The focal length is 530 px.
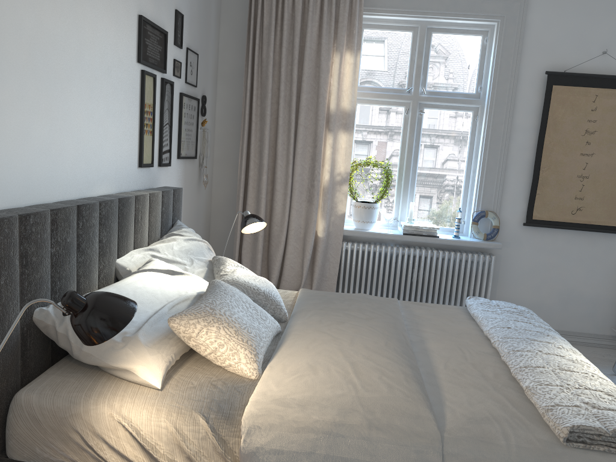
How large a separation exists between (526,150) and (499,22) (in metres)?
0.95

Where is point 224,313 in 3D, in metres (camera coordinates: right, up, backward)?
(-0.30, -0.26, -1.89)

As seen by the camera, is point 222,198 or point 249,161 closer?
point 249,161

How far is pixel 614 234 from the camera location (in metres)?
4.03

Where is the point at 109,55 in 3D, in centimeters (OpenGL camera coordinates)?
(-90, 84, -241)

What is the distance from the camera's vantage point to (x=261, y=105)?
3921mm

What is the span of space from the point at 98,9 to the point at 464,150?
2850 millimetres

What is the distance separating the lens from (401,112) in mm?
4174

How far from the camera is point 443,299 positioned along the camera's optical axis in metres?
4.10

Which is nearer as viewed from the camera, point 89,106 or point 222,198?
point 89,106

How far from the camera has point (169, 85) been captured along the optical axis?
3159 millimetres

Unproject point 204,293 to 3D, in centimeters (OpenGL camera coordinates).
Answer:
(-41, -21, -212)

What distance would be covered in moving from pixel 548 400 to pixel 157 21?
2.63 m

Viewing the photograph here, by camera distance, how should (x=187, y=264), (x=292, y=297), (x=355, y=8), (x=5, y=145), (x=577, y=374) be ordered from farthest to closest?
(x=355, y=8)
(x=292, y=297)
(x=187, y=264)
(x=577, y=374)
(x=5, y=145)

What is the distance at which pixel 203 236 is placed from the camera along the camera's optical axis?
4.18 meters

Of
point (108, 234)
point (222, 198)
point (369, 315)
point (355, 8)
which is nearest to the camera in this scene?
point (108, 234)

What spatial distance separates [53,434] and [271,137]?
2806mm

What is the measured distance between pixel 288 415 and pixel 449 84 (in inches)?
129

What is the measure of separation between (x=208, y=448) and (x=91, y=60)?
1.67 meters

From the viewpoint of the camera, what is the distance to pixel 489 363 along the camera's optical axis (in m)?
2.04

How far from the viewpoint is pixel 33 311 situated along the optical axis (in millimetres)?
1732

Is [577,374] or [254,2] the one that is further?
[254,2]

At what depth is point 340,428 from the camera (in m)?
1.52
